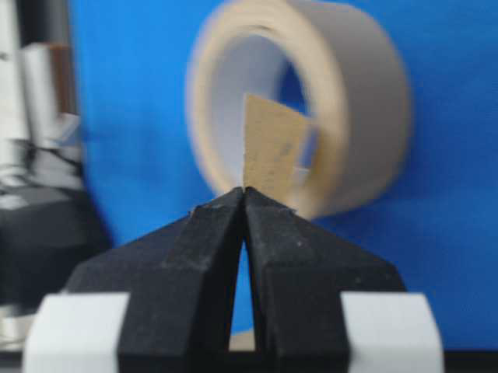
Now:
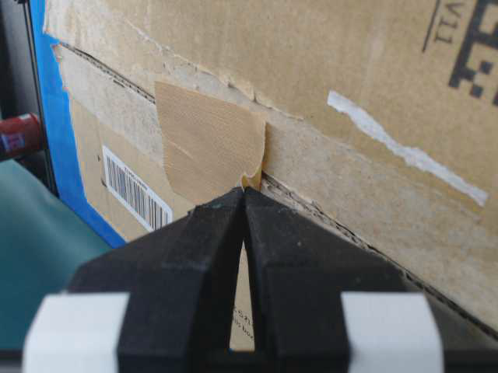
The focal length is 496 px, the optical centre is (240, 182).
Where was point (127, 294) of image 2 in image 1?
on the gripper
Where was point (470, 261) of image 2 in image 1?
out of view
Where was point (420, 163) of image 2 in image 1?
out of view
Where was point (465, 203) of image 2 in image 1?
out of view
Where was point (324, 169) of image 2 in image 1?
out of view
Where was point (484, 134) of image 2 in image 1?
out of view
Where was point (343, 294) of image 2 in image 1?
on the gripper
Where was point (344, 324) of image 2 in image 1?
on the gripper
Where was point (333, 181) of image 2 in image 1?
out of view
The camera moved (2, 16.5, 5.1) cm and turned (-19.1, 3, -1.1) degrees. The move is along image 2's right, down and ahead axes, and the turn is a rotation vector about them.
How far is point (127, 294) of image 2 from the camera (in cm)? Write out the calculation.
In image 1: it moves with the camera, so can't triangulate
Depth ≈ 6.8 cm
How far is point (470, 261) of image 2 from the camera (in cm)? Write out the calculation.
In image 1: out of view, so can't triangulate
Depth ≈ 10.5 cm
